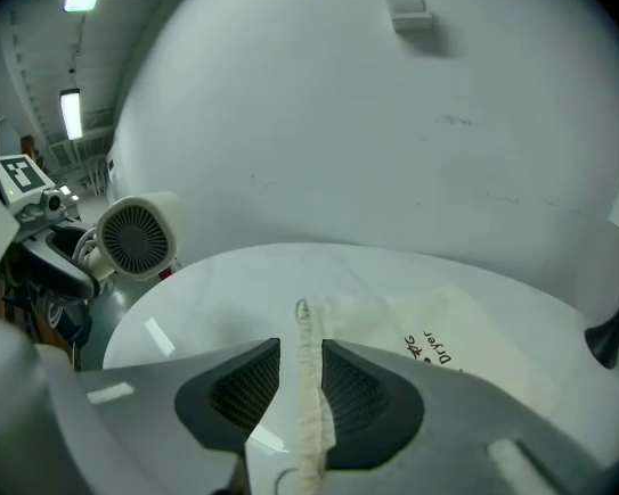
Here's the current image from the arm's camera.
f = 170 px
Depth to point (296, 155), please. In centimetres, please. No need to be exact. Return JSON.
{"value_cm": 45}
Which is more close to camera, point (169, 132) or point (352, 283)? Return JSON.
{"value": "point (352, 283)"}
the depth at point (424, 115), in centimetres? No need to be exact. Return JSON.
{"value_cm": 28}
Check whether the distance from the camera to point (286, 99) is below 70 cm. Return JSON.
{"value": true}
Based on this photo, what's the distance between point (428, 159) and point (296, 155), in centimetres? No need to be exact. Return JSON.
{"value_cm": 33}
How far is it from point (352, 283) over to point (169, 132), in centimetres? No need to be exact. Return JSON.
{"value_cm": 119}
